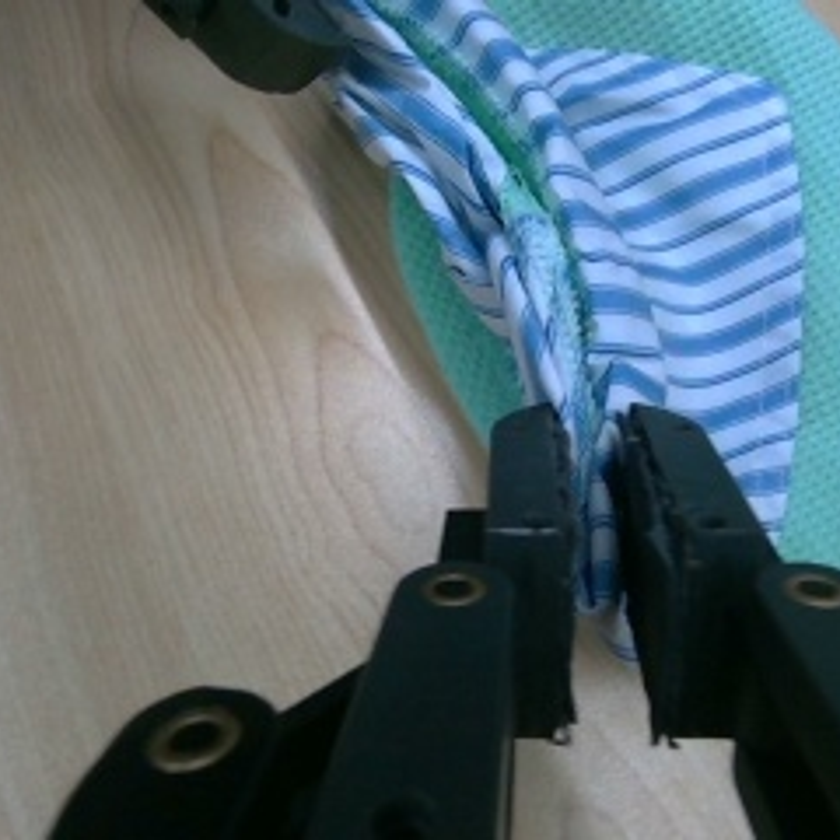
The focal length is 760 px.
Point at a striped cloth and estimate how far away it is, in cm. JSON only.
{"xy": [614, 264], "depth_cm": 12.6}
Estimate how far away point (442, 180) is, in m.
0.141
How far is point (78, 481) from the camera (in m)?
0.136
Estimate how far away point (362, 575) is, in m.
0.136
